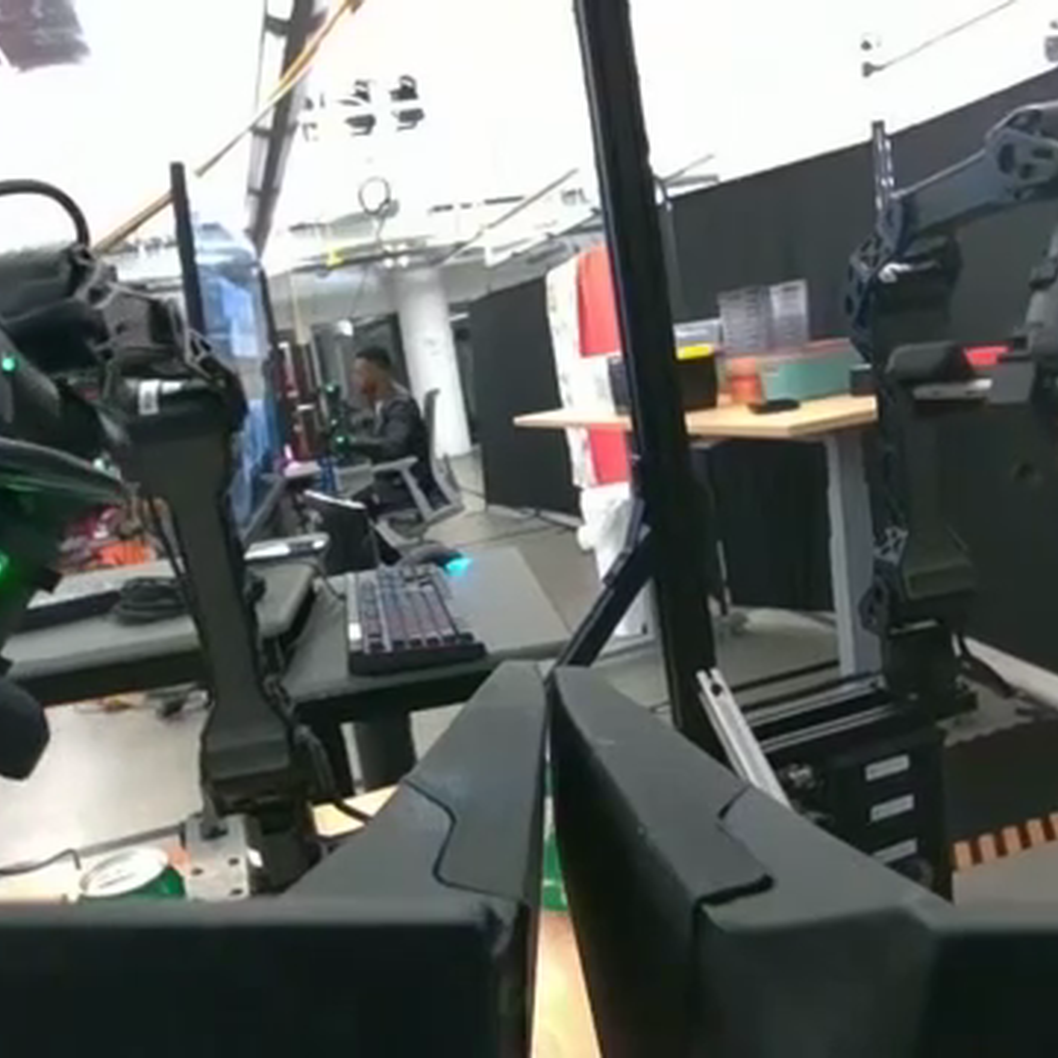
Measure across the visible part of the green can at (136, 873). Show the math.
Physical span ≈ 5.7 cm
Edges: (82, 876), (173, 872)
Span in the image = √((173 − 82)² + (876 − 872)²) = 91 px
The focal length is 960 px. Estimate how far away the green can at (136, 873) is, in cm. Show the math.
Depth = focal length × physical span ÷ span in the image = 960 × 5.7 ÷ 91 = 60.1 cm
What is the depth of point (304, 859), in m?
0.756
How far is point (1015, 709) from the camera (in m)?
2.757
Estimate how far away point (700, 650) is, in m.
0.802
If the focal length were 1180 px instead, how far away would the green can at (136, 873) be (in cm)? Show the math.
Depth = focal length × physical span ÷ span in the image = 1180 × 5.7 ÷ 91 = 73.9 cm
